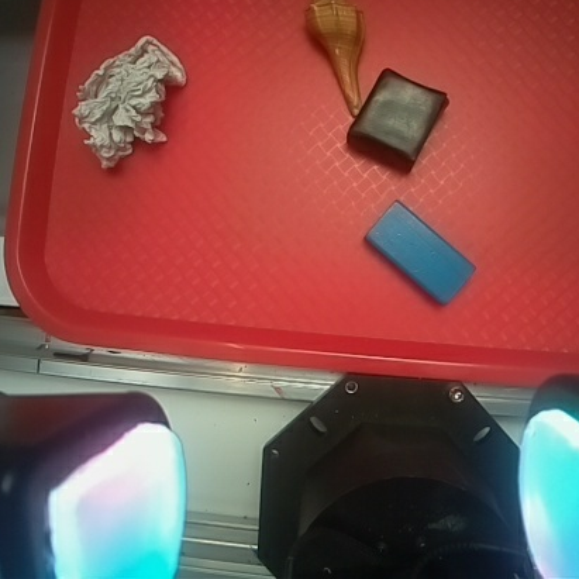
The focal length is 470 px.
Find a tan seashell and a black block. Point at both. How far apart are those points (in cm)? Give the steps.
Tan seashell: pixel (334, 37), depth ≈ 28.4 cm
Black block: pixel (399, 117), depth ≈ 27.7 cm
Offset across the image ≈ 6.5 cm
Depth offset = 28.4 - 27.7 = 0.7 cm
Total distance = √(offset across the image² + depth offset²) = √(6.5² + 0.7²) = 6.5 cm
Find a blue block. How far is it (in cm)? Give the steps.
Position in the image: (420, 251)
Opposite edges: (379, 218), (462, 289)
Size in the image = √((462 - 379)² + (289 - 218)²) = 109 px
Actual size ≈ 6.5 cm
Distance from the camera = focal length × actual size / size in the image = 470 × 6.5 / 109 = 28.0 cm
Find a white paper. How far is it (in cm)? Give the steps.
Position in the image: (126, 97)
Opposite edges: (85, 132), (184, 70)
Size in the image = √((184 - 85)² + (132 - 70)²) = 117 px
Actual size ≈ 7.2 cm
Distance from the camera = focal length × actual size / size in the image = 470 × 7.2 / 117 = 28.9 cm
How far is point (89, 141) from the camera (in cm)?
28.4
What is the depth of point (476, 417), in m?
0.257
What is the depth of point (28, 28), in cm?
31.3
